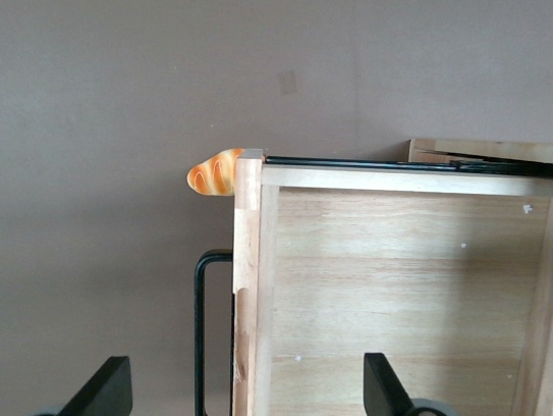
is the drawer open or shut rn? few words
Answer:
pulled open
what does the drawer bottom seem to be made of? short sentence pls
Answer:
It seems to be made of light wood.
The spot at 224,312: how much farther than the drawer near 403,292? Round it. Reply in plain English.
Answer:
Relative to the drawer near 403,292, the spot at 224,312 is further back by 0.22 m.
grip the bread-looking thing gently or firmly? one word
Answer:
Gently
Checking: how far is the spot at 224,312 from the drawer near 403,292? Round it. Reply in plain English.
Answer:
Taking depth into account, the spot at 224,312 and the drawer near 403,292 are 0.31 m apart.
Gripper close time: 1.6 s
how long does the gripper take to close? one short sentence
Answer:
The gripper takes 1.6 s to close.
